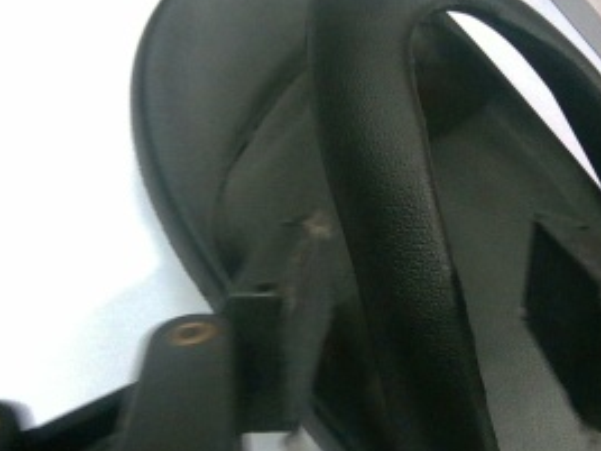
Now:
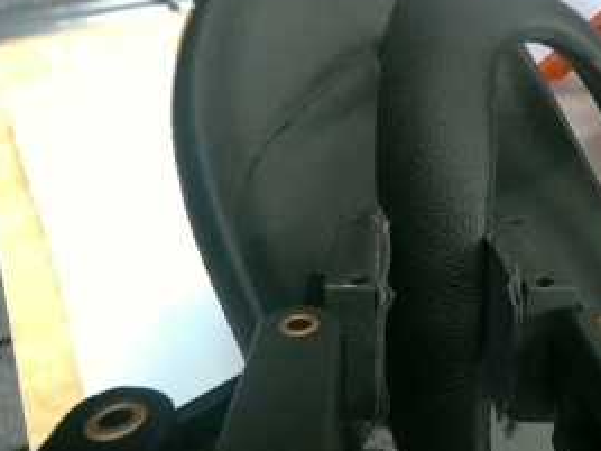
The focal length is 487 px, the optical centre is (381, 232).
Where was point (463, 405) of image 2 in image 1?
moved
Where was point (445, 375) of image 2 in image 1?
moved
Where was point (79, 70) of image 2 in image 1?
out of view
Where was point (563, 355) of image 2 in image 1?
on the gripper
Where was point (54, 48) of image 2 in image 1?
out of view
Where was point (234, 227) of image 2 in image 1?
moved
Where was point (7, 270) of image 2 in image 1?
out of view
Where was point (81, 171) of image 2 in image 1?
out of view
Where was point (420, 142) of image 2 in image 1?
moved
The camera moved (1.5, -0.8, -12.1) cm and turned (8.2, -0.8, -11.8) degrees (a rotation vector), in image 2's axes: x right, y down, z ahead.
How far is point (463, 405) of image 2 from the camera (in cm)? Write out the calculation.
Same point in image 1: it moved, so can't triangulate
Depth ~ 8.6 cm
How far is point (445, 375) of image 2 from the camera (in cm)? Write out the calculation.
Same point in image 1: it moved, so can't triangulate
Depth ~ 8.7 cm
